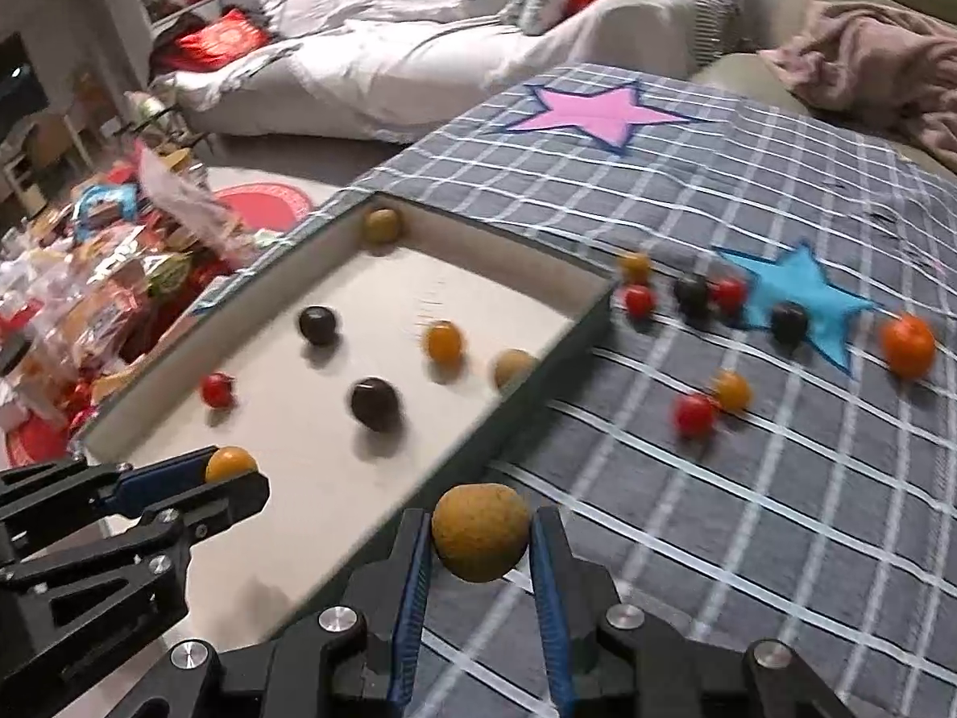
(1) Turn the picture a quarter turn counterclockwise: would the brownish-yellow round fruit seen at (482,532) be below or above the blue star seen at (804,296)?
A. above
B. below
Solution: B. below
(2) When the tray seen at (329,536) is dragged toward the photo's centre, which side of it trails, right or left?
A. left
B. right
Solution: A. left
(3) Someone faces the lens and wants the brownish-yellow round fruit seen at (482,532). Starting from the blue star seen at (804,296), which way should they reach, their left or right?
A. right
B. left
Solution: A. right
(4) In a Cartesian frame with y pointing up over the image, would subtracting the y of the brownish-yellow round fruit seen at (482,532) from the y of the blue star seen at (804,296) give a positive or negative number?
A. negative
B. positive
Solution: B. positive
